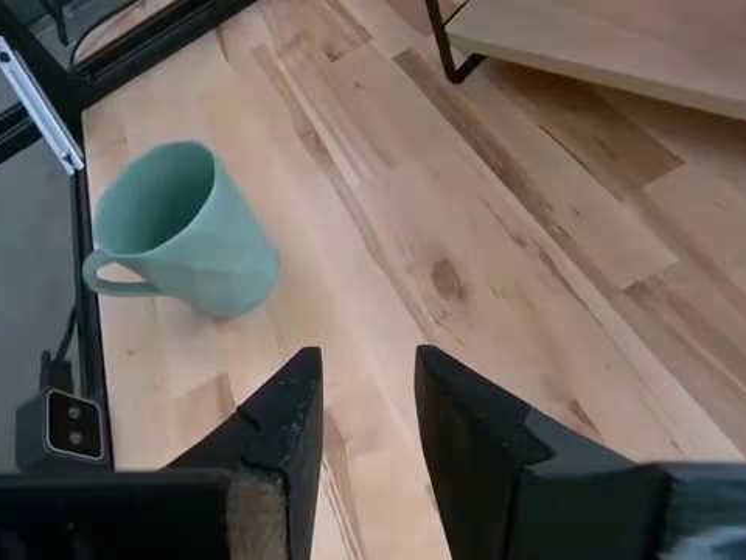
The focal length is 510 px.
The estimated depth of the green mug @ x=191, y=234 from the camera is 28.0 centimetres.
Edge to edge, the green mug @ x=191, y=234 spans 11.3 centimetres.
